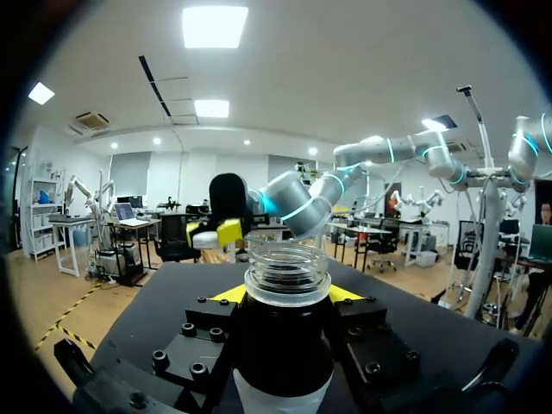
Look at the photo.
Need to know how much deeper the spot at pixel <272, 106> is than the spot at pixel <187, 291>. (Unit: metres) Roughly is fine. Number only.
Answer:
1.6
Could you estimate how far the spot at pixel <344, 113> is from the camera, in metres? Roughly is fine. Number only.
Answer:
2.1
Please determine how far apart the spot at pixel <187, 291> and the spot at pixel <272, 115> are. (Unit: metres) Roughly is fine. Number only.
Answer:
2.4
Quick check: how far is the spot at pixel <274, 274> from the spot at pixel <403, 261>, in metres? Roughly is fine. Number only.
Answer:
4.2
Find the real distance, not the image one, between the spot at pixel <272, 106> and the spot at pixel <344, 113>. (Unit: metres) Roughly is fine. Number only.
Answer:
1.0
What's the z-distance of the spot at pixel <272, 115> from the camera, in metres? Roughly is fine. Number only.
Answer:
2.2
